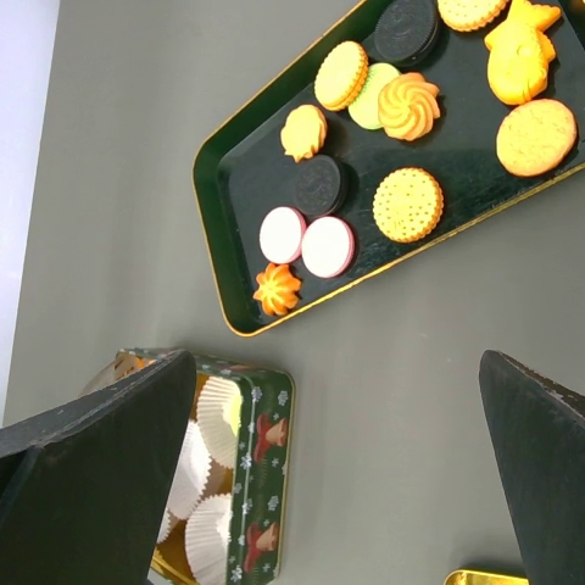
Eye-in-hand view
Does the pink cookie located at (x=328, y=240) fall inside a 85mm radius around the gripper's fingertips? Yes or no? Answer: no
Would the fingertips move past the black tray located at (x=244, y=173) with the gripper advancing 120mm? Yes or no? Answer: no
Find the orange flower cookie located at (x=410, y=110) in the image. Is the black tray located at (x=244, y=173) to the right or left of it? Answer: left
Which side is the dark round cookie located at (x=319, y=183) on compared to the orange flower cookie located at (x=410, y=110) in the image, right or left? Answer: left
Vertically in the frame, which direction is the pink cookie located at (x=328, y=240) from the orange flower cookie located at (x=410, y=110): down or up? Answer: down
